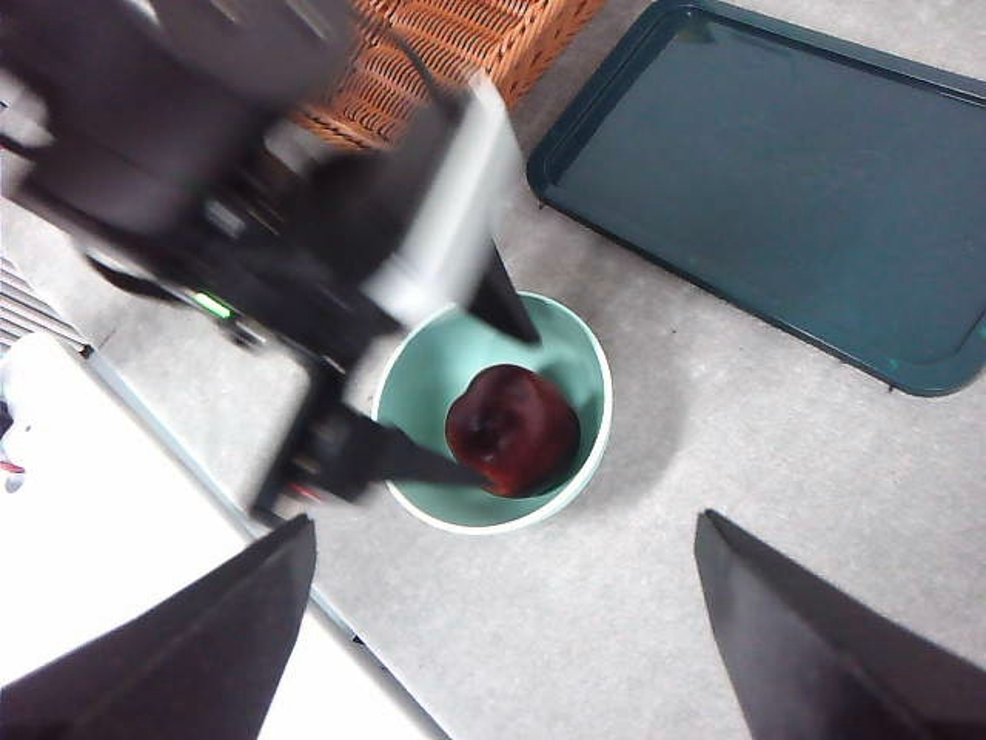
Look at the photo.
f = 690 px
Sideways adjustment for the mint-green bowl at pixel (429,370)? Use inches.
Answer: left 1.6
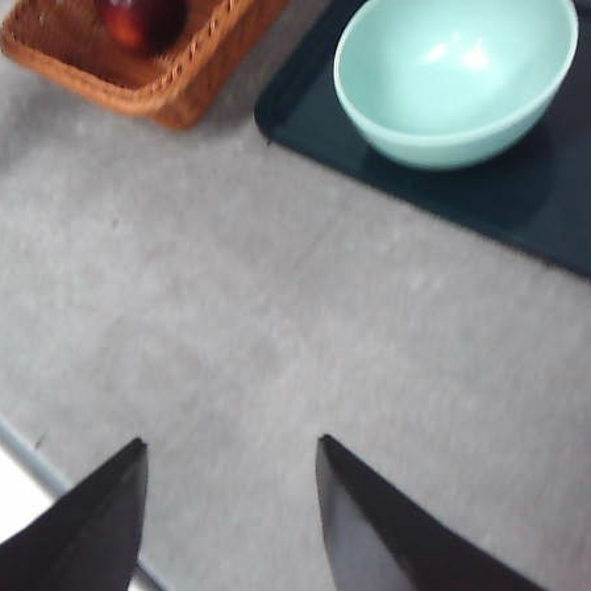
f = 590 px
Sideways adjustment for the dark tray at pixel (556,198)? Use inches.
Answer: right 6.9
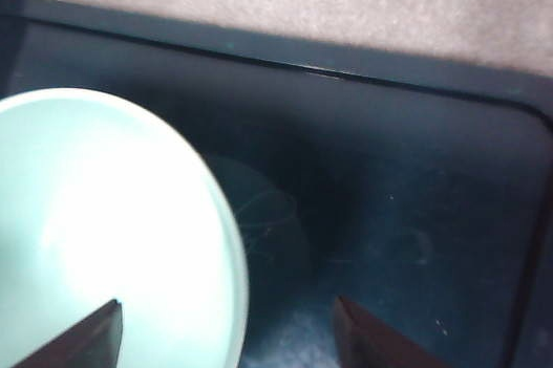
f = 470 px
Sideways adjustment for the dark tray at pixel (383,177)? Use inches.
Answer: right 2.1
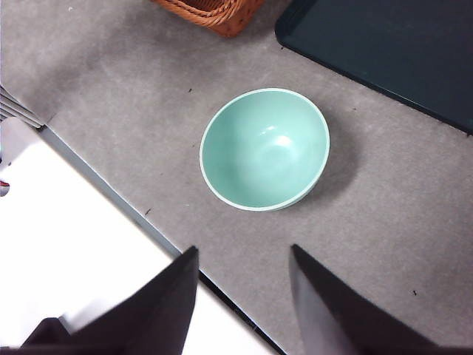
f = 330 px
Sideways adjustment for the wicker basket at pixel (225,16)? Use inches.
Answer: left 0.7
